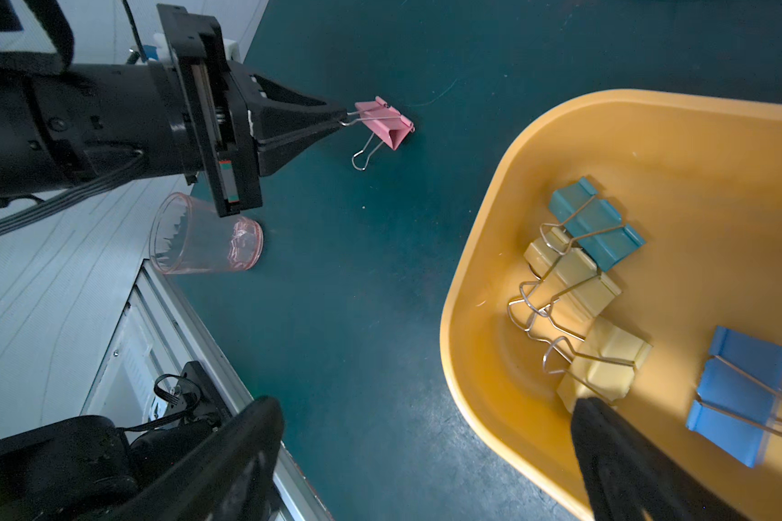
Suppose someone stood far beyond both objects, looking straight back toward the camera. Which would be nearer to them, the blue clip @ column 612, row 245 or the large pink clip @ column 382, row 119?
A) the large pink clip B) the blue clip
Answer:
A)
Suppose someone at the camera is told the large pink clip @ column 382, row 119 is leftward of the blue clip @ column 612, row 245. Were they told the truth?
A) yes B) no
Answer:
A)
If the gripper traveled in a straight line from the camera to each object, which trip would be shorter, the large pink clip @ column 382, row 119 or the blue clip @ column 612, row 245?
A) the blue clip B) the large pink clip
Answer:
A)
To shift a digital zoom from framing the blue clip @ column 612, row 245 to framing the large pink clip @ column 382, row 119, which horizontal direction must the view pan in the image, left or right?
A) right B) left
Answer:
B)
